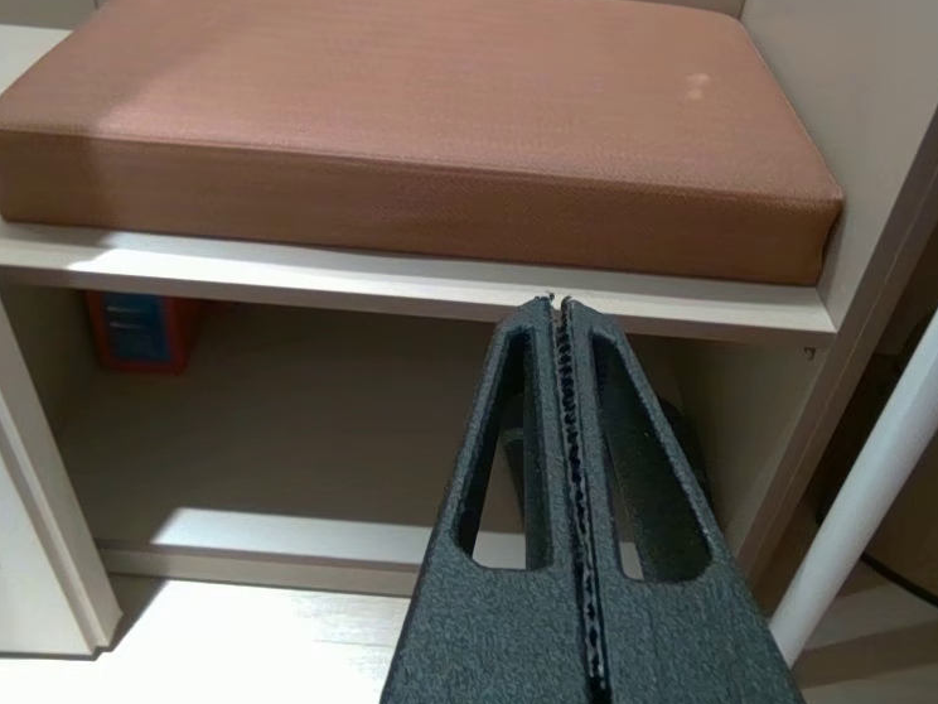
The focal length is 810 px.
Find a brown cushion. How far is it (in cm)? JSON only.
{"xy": [274, 105], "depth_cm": 66.9}
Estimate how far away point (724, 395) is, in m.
0.904
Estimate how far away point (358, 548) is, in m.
0.904
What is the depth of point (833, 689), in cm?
87.4
